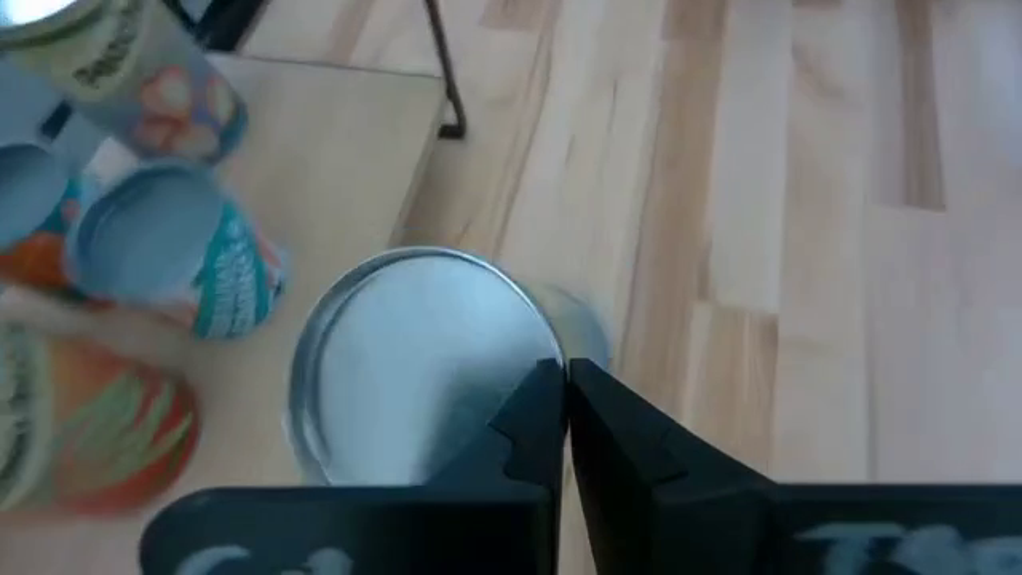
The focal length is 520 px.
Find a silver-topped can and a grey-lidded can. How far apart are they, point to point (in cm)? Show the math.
Silver-topped can: pixel (112, 48), depth ~ 22.5 cm
Grey-lidded can: pixel (168, 253), depth ~ 21.0 cm
Difference in the image plane ~ 9.7 cm
Depth difference = 22.5 - 21.0 = 1.5 cm
Total distance = sqrt(difference in the image plane**2 + depth difference**2) = sqrt(9.7**2 + 1.5**2) = 9.8 cm
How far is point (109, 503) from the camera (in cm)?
20.1
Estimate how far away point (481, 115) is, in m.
0.346
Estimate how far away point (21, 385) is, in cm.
16.0
